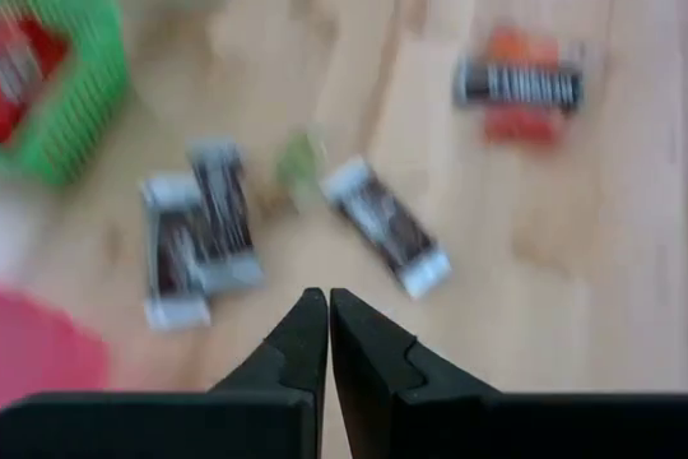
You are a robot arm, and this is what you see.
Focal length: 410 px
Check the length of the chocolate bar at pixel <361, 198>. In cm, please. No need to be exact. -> Around 9 centimeters, longest side.
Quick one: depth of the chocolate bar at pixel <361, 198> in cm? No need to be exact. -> 23 centimeters or so.
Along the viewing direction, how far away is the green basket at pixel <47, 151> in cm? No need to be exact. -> Estimated at 21 centimeters.
